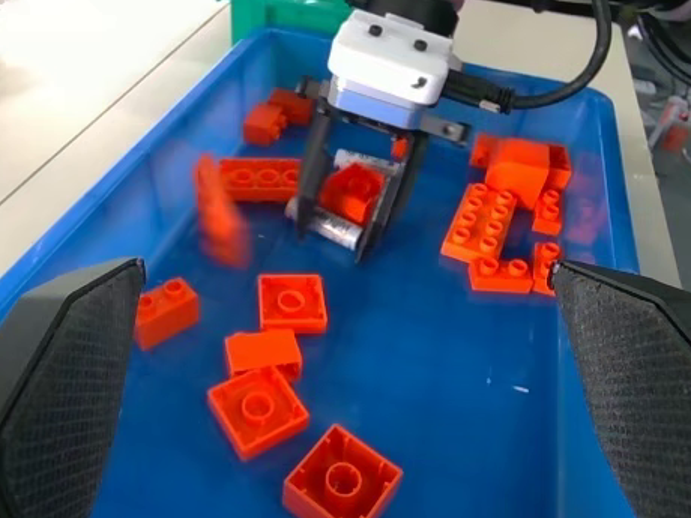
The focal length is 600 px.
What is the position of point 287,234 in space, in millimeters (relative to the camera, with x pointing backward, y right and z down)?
(-316, -32, -12)

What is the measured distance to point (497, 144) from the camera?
0.370m

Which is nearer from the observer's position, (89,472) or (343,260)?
(89,472)

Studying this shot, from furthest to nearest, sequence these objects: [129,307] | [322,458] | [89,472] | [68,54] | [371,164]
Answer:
[68,54] → [371,164] → [322,458] → [129,307] → [89,472]

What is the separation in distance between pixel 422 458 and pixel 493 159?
0.622 feet

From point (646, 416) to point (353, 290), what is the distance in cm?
21.6

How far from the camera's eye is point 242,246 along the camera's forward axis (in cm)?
30.5

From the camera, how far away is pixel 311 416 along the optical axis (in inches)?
9.52

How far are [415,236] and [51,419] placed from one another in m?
0.275

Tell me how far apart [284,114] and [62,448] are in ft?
1.148

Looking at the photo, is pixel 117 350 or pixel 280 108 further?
pixel 280 108

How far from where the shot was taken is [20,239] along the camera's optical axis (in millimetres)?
300

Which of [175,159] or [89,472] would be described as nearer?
[89,472]

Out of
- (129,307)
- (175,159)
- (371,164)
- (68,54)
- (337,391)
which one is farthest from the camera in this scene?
(68,54)

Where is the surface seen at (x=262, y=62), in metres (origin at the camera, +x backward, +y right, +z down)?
(-0.387, -0.056, -0.131)

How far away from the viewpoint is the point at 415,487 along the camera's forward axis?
227 mm

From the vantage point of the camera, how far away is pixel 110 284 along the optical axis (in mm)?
85

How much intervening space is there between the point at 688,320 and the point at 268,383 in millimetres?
184

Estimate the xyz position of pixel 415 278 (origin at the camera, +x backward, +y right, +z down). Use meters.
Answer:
(-0.306, 0.035, 0.010)

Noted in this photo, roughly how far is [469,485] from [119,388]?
0.177 meters

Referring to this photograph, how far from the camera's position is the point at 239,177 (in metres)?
0.332

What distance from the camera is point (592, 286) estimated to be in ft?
0.311

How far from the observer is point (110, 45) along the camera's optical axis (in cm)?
47.7
